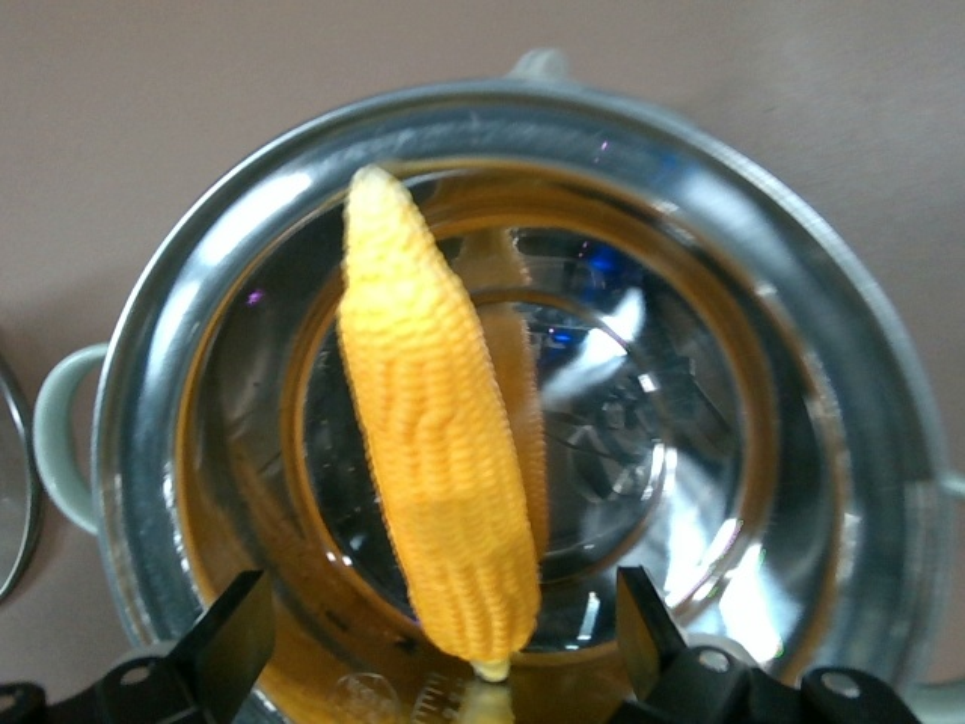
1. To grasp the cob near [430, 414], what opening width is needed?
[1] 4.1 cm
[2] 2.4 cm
1
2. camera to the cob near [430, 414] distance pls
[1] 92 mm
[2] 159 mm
2
